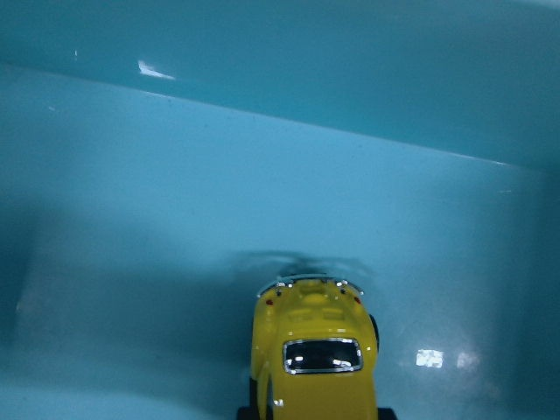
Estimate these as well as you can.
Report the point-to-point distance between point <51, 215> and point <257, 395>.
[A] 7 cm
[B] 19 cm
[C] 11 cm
[C] 11 cm
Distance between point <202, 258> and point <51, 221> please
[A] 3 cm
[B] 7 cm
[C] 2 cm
[B] 7 cm
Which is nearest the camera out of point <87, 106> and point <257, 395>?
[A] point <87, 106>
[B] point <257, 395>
[B] point <257, 395>
